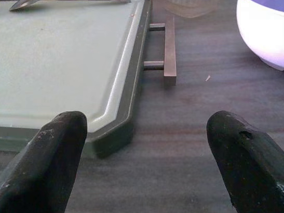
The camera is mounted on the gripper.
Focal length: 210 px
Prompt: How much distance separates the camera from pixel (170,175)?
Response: 0.130 metres

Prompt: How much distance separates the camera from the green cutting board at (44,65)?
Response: 0.191 metres

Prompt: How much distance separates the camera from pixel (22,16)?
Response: 0.283 metres

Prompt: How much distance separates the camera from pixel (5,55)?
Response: 0.208 metres

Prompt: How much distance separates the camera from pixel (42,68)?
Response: 0.188 metres

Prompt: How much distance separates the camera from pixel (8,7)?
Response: 0.314 metres

